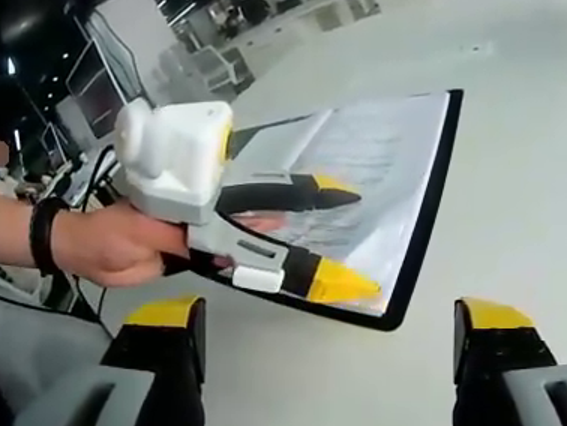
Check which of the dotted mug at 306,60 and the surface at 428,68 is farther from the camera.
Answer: Dotted mug not found.
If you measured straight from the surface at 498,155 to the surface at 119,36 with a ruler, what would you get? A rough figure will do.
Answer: Around 487 cm.
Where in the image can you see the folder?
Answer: 429,197
